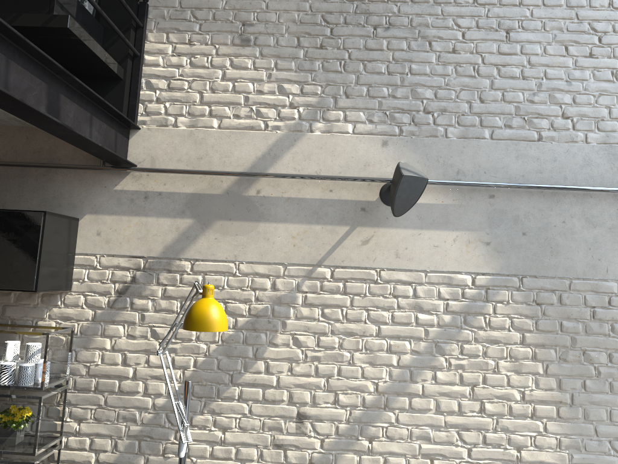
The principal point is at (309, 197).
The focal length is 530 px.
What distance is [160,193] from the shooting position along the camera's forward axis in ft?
10.4

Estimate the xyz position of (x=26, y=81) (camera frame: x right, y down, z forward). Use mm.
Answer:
(-1128, -462, 2131)

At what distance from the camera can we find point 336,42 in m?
3.27

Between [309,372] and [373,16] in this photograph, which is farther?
[373,16]

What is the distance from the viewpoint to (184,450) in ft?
7.93

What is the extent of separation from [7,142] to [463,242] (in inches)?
110

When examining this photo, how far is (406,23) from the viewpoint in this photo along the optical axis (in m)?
3.28

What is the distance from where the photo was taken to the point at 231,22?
10.9 feet

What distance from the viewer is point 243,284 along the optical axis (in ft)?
10.1

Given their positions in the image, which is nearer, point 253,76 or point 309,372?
point 309,372

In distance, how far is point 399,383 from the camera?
9.78ft

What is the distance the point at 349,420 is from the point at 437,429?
0.48 meters

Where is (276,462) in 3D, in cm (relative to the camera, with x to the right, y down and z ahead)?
(-18, 146, 295)

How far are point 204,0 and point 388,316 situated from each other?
222 cm

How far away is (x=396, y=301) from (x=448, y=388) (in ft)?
1.79

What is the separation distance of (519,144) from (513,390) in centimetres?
140

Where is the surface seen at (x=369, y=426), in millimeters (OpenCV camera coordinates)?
(332, 1267, 2951)

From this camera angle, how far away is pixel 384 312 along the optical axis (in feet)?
9.96

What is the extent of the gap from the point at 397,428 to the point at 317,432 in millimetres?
440

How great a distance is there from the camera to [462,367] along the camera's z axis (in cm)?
298

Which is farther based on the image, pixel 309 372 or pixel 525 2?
pixel 525 2
